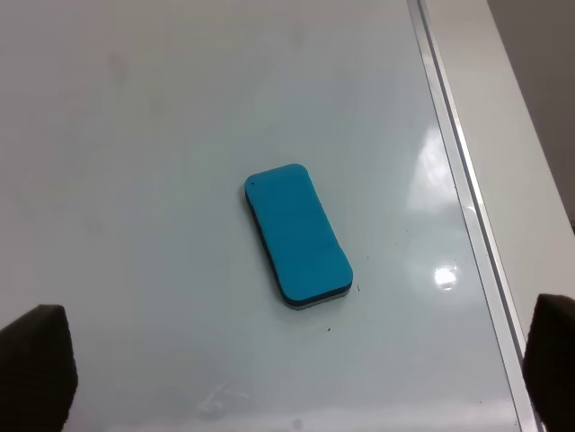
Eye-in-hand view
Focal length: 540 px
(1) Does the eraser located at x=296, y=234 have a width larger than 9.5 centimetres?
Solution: no
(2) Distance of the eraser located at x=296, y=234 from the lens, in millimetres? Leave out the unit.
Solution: 386
